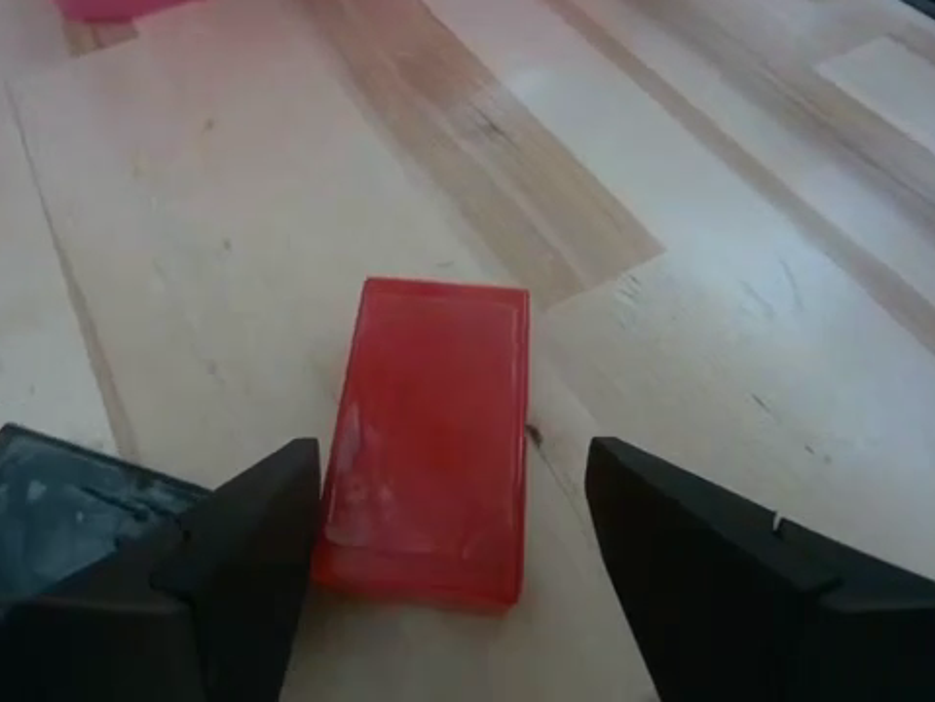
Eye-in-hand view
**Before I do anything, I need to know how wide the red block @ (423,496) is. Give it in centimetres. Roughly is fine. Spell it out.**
Three centimetres.

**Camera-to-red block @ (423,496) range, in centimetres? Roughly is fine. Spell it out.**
Nine centimetres.

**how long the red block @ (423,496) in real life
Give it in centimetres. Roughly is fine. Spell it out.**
Five centimetres.

